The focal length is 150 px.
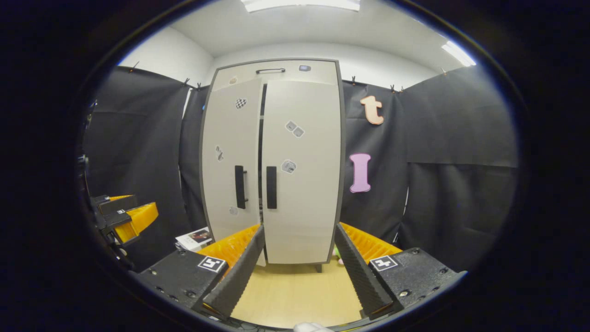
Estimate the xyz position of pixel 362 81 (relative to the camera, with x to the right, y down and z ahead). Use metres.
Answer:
(0.602, -0.911, 1.021)

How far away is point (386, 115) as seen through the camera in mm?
988

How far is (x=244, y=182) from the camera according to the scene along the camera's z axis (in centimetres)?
44.3

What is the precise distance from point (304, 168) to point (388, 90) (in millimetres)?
1300

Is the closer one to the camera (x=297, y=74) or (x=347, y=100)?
(x=297, y=74)

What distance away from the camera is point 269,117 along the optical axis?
415 millimetres

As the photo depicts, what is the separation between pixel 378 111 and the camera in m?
0.999

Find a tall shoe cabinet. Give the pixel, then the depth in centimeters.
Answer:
(299,162), 44.5 centimeters

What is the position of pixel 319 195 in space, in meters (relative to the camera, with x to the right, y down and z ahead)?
(0.075, 0.096, 0.468)

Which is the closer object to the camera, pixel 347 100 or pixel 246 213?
pixel 246 213

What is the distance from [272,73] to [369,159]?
920 millimetres

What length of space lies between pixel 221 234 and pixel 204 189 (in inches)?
8.48

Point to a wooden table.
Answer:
(295,295)

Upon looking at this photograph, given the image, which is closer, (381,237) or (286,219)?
(286,219)

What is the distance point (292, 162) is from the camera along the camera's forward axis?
0.441m

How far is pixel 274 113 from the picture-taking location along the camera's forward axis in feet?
1.363

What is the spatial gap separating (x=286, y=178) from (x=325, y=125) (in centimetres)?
22.6

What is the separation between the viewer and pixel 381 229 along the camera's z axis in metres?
1.018

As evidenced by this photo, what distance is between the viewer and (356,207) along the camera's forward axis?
1.041 meters
